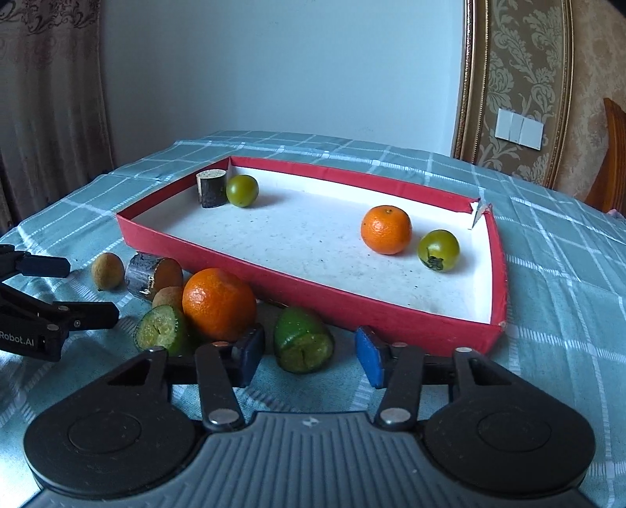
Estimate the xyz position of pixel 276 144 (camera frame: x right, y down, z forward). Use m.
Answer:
(-0.064, -0.216, 0.513)

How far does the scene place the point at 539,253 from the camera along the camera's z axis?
25.0 cm

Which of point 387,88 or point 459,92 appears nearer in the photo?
point 459,92

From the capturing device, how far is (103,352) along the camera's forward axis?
144 millimetres

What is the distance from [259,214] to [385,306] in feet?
0.59

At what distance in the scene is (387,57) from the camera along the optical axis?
65.4 centimetres

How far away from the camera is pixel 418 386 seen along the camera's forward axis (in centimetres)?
6.8

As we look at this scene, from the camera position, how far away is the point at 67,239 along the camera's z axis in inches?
9.90

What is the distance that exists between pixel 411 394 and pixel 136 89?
1.16m

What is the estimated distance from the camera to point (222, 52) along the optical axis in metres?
0.70

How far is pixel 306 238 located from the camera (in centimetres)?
25.3

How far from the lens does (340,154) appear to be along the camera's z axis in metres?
0.48

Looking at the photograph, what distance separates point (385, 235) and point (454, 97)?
709mm

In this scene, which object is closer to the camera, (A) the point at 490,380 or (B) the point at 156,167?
(A) the point at 490,380

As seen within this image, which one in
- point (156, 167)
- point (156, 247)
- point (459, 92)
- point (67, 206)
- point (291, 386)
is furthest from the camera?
point (459, 92)

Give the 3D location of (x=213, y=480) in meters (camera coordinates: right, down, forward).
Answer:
(-0.016, 0.037, 0.037)

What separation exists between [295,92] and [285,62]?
10.0 centimetres
